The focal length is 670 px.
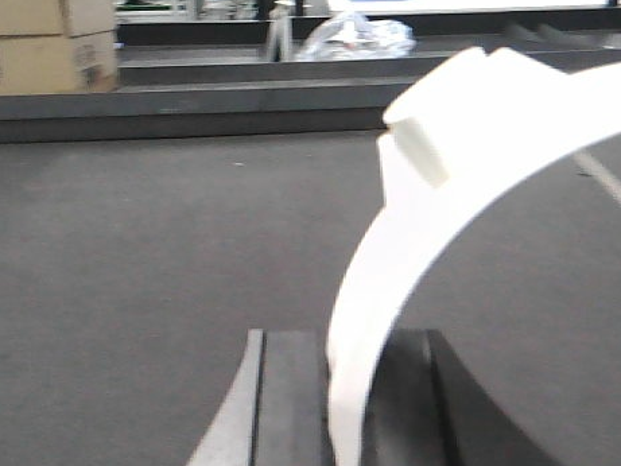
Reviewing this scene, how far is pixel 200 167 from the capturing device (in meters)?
0.956

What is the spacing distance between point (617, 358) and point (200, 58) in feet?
4.345

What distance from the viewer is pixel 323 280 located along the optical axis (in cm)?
70.4

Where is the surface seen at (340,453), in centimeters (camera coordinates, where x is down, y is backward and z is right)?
(3.0, -9.2, 0.4)

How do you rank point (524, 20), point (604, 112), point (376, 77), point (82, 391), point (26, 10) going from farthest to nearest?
point (524, 20), point (376, 77), point (26, 10), point (82, 391), point (604, 112)

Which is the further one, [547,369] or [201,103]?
[201,103]

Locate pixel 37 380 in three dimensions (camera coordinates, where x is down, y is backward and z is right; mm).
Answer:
(123, -582, -227)

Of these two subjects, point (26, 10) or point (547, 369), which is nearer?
point (547, 369)

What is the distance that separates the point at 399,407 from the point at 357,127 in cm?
97.4

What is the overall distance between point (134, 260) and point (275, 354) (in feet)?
2.180

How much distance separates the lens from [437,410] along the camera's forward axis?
0.093 m

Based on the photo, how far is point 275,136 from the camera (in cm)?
104.6

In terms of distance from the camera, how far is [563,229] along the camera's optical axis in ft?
2.551

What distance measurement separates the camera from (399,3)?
213.3 centimetres

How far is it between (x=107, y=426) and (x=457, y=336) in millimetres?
313

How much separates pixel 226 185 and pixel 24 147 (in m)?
0.357

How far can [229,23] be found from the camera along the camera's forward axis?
1.797 metres

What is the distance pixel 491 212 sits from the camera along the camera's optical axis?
810 millimetres

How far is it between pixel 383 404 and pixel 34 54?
3.437 feet

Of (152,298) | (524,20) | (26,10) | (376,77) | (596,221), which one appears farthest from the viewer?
(524,20)

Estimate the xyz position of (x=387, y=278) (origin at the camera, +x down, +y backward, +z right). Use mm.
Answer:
(6, -95, 11)

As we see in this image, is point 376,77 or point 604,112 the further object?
point 376,77

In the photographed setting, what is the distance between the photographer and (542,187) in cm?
87.6
